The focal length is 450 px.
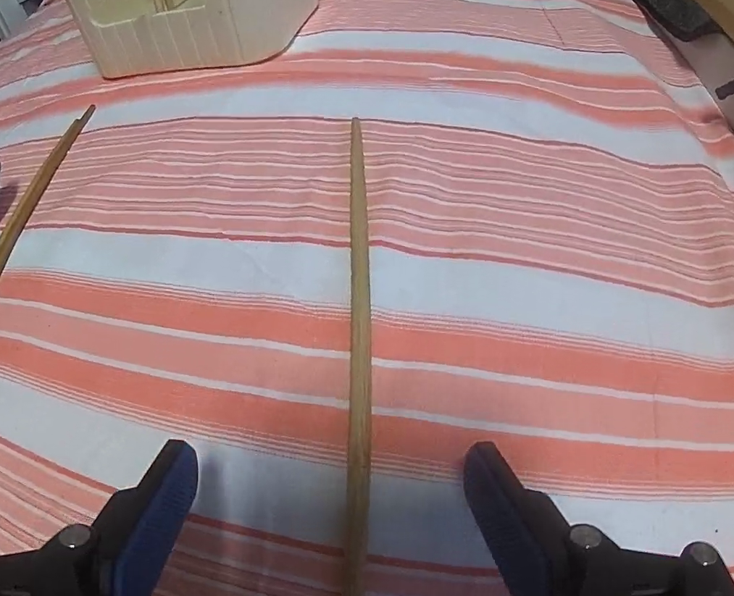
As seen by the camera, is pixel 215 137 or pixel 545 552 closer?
pixel 545 552

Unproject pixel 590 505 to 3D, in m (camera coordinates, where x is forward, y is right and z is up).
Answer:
(0.118, 0.073, -0.064)

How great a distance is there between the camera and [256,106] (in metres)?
0.23

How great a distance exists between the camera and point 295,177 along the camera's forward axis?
0.19 metres

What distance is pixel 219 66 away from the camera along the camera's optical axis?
258 millimetres

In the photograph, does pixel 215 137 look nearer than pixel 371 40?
Yes

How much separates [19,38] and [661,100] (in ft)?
2.38

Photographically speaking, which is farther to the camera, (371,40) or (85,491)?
(371,40)

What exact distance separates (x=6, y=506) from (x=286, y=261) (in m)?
0.15

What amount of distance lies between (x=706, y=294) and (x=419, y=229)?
0.13m

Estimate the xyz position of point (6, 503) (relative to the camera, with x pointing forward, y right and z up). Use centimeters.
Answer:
(11.5, -13.7, -7.8)

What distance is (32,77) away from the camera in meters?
0.30

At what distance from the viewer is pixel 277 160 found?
0.20 m

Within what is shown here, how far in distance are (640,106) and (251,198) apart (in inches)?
9.08

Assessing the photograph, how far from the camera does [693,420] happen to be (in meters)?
0.13

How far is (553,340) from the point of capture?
0.15 meters

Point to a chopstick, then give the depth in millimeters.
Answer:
(359,375), 144 millimeters

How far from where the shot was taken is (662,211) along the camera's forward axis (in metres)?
0.18

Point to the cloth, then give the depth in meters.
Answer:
(551,259), 0.165 meters
